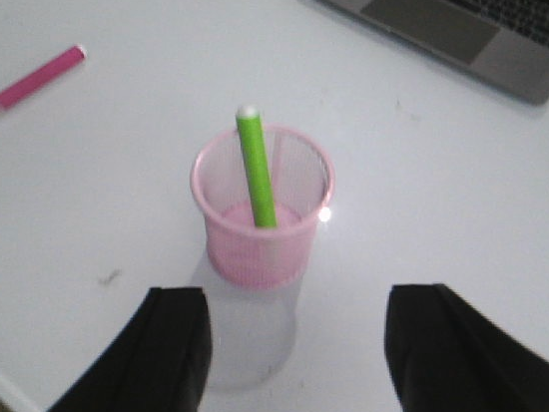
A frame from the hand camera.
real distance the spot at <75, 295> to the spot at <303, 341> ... 167 mm
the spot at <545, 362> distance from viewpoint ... 81 mm
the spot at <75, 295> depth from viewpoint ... 360 mm
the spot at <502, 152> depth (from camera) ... 451 mm
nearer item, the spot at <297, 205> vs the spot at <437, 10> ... the spot at <297, 205>
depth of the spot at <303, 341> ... 350 mm
